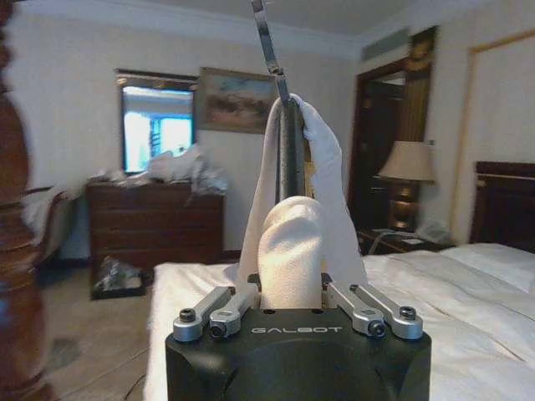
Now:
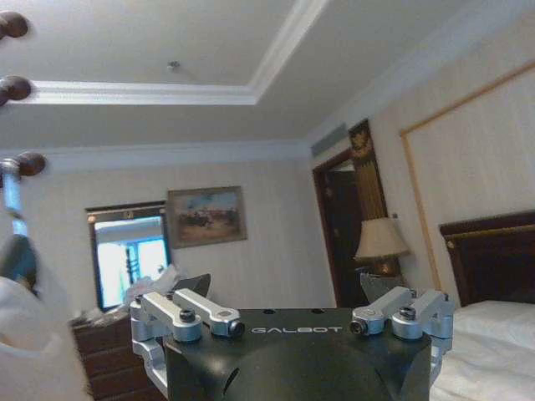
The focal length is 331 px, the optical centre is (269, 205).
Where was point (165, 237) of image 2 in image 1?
[192, 116]
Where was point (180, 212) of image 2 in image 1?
[212, 93]
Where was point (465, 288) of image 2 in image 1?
[479, 227]
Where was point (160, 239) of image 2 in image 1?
[187, 118]
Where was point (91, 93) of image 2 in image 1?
out of view
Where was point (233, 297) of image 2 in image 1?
[250, 190]
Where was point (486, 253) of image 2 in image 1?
[515, 199]
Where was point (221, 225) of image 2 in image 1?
[250, 114]
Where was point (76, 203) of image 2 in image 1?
[107, 60]
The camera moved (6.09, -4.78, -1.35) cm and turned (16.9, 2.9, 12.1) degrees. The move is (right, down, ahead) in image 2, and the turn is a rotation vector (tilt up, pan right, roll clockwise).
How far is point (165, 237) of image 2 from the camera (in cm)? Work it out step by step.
Match in image 1: (192, 116)
Lens distortion: small
Without the rotation = (192, 116) rotated by (-16.9, -2.9, -12.1) degrees = (170, 234)
Parallax in x = 170 - 165 = 5 px, too small to triangulate
Depth by eye ~ 336.2 cm
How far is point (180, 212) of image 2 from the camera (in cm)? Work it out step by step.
Match in image 1: (212, 93)
Lens distortion: small
Without the rotation = (212, 93) rotated by (-16.9, -2.9, -12.1) degrees = (186, 209)
Parallax in x = 186 - 180 = 6 px, too small to triangulate
Depth by eye ~ 349.9 cm
